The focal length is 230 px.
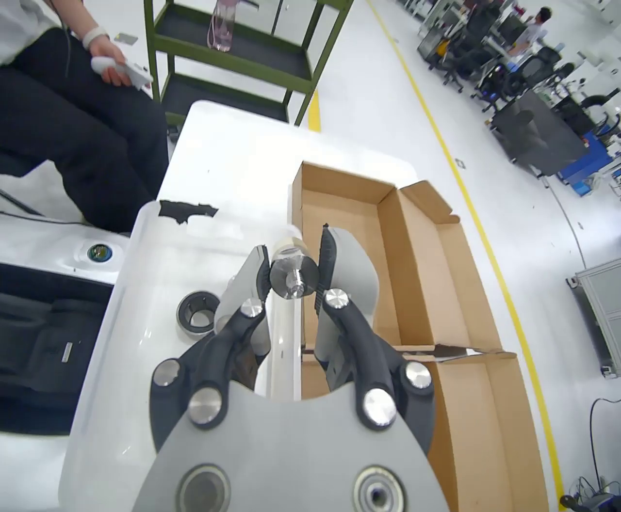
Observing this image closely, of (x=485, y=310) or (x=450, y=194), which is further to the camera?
(x=450, y=194)

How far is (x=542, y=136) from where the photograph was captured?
7.513 ft

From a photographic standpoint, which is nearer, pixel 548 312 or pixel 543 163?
pixel 548 312

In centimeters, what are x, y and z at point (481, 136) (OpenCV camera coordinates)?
(209.4, -130.1, 261.9)

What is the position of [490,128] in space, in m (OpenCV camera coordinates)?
(2.429, -1.535, 2.863)

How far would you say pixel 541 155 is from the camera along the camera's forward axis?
7.947ft

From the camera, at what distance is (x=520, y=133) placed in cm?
243.8

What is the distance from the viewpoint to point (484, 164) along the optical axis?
2.306 meters

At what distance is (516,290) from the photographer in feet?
5.233

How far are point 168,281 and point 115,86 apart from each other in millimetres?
551

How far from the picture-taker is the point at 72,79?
474 mm

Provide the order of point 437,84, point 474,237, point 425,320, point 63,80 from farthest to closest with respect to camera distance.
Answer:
point 437,84 > point 474,237 > point 63,80 > point 425,320

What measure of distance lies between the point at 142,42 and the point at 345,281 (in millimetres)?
2125

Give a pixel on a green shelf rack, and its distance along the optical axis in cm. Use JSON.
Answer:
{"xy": [234, 49], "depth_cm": 93.9}

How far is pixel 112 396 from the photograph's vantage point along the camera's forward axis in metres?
0.253

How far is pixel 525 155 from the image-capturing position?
246.0 cm

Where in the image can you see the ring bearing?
(196, 315)

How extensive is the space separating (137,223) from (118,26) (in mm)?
2089

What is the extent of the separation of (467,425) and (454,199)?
186.9 centimetres
